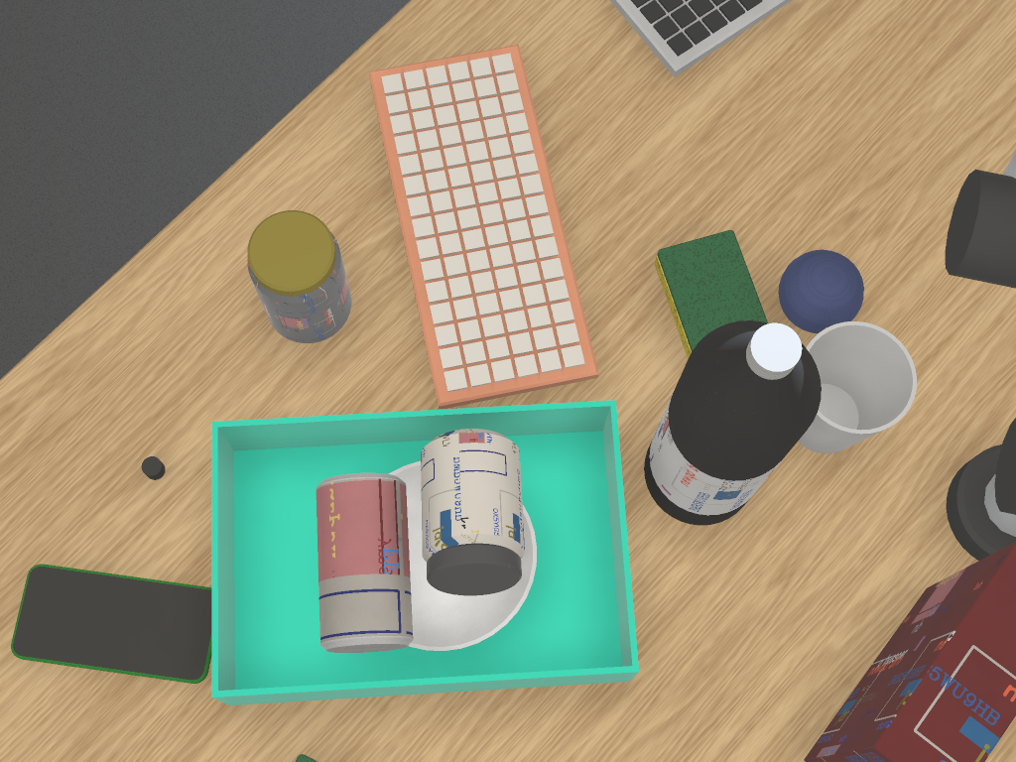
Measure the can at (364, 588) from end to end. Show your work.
Physical span ≈ 12.6 cm
Edge pixels: (361, 473), (366, 651)
Apparent span = √((366 − 361)² + (651 − 473)²) = 178 px
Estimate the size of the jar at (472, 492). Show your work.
Physical span ≈ 11.9 cm
Edge pixels: (471, 428), (474, 594)
Apparent span = √((474 − 471)² + (594 − 428)²) = 166 px
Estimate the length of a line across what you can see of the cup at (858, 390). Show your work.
Physical span ≈ 8.9 cm
Edge pixels: (854, 444), (865, 323)
Apparent span = √((865 − 854)² + (444 − 323)²) = 121 px
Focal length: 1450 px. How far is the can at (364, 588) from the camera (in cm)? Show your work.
Depth = focal length × physical span ÷ apparent span = 1450 × 12.6 ÷ 178 = 102.6 cm
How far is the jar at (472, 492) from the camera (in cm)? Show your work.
Depth = focal length × physical span ÷ apparent span = 1450 × 11.9 ÷ 166 = 103.9 cm
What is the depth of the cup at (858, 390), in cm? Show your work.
Depth = focal length × physical span ÷ apparent span = 1450 × 8.9 ÷ 121 = 106.7 cm
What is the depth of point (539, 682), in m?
1.052
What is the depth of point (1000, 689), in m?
0.898
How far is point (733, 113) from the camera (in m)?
1.233
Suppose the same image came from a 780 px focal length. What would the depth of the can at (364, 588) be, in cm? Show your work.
Depth = focal length × physical span ÷ apparent span = 780 × 12.6 ÷ 178 = 55.2 cm
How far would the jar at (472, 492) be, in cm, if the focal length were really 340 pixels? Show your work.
Depth = focal length × physical span ÷ apparent span = 340 × 11.9 ÷ 166 = 24.4 cm
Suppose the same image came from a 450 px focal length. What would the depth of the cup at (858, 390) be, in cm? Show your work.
Depth = focal length × physical span ÷ apparent span = 450 × 8.9 ÷ 121 = 33.1 cm
